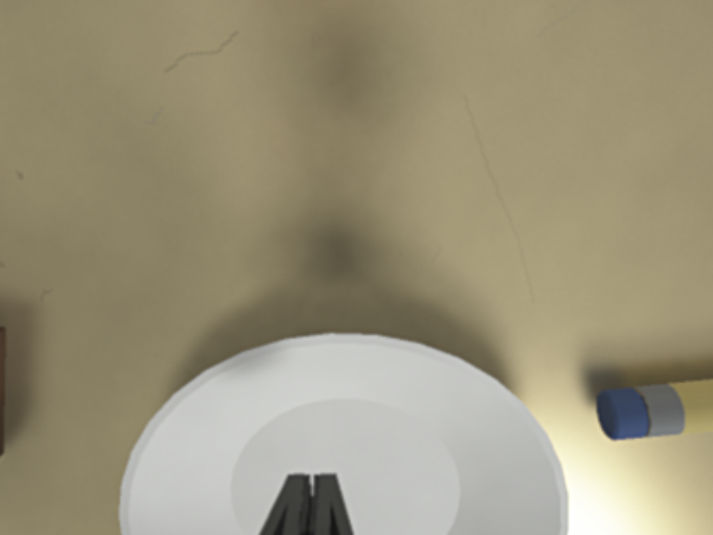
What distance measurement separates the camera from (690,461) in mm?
201

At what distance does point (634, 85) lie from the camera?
0.523ft

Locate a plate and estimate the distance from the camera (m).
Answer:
(395, 451), 0.193 m

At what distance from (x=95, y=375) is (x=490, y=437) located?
0.133 meters

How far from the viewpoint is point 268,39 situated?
0.507 ft

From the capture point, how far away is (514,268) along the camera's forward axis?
176mm

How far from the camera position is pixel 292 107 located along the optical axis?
160 millimetres

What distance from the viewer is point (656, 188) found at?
16.9cm

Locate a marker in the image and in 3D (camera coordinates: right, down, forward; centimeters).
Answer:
(691,407), at (10.6, 4.4, 17.6)

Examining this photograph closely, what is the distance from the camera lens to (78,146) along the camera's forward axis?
163 millimetres

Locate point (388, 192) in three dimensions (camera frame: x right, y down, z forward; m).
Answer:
(0.010, -0.023, 0.168)

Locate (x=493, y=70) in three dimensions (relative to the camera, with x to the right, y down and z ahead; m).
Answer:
(0.038, -0.055, 0.158)

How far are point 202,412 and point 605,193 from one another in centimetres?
14.0

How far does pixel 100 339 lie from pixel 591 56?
173 millimetres

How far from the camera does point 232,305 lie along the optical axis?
0.180m
